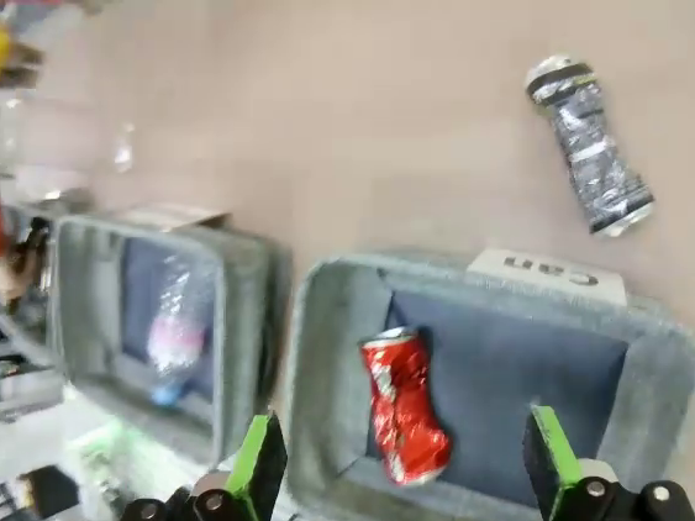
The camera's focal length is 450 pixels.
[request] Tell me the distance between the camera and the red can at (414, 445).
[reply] The red can at (414, 445) appears at a camera distance of 34.8 cm.
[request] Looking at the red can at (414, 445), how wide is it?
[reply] A grasp on the red can at (414, 445) requires a jaw opening of about 4.7 cm.
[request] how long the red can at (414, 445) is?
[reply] From one end to the other, the red can at (414, 445) is roughly 12.7 cm.
